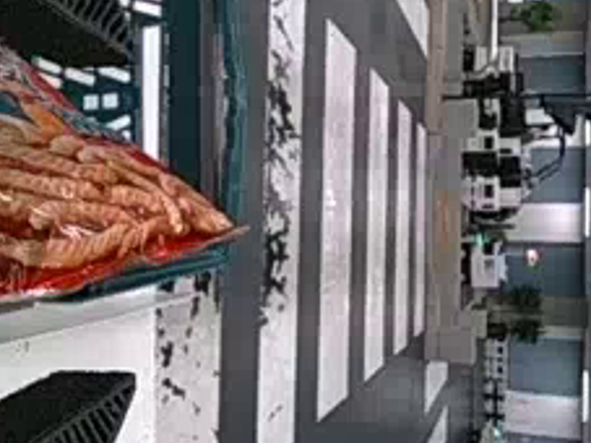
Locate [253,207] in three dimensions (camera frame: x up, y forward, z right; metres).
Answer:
(0.060, 2.366, -0.166)

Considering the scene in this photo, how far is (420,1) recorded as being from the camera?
577.6 centimetres

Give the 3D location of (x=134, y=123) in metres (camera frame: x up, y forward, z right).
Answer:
(0.061, 0.358, -0.099)

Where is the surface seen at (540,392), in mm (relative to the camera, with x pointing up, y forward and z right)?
(-4219, 13445, 6049)

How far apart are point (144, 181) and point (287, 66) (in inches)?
99.68

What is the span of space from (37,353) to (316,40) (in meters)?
2.834

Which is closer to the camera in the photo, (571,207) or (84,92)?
(84,92)

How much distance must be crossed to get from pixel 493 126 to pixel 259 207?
7163 mm

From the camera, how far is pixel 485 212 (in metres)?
9.624

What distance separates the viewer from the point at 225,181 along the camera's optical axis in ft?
1.070

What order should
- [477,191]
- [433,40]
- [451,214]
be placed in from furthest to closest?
1. [477,191]
2. [451,214]
3. [433,40]

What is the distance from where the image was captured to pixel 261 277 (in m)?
2.446

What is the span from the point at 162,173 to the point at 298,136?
2.562 metres

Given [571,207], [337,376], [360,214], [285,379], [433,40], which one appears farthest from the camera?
[571,207]

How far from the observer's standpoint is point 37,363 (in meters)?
0.409

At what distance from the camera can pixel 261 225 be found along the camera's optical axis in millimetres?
2437

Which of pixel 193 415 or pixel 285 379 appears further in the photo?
pixel 285 379

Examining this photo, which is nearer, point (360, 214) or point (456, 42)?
point (360, 214)

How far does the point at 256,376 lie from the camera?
240.8 cm

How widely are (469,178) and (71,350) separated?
882.2cm

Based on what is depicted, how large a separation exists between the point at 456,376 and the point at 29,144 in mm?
9701

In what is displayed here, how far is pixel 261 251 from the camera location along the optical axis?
244.2 centimetres

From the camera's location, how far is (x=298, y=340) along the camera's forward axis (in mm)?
2824
